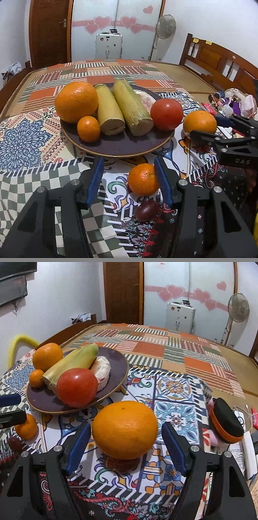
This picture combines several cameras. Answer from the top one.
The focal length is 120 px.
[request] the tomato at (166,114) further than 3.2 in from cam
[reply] Yes
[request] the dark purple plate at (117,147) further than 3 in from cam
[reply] Yes
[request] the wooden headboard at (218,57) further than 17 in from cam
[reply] Yes
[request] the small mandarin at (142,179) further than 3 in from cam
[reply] Yes
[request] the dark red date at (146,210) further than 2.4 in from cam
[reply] Yes
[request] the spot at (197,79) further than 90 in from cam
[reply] No
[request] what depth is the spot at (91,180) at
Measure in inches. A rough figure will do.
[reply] Roughly 3 in
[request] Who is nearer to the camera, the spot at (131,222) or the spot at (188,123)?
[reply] The spot at (131,222)
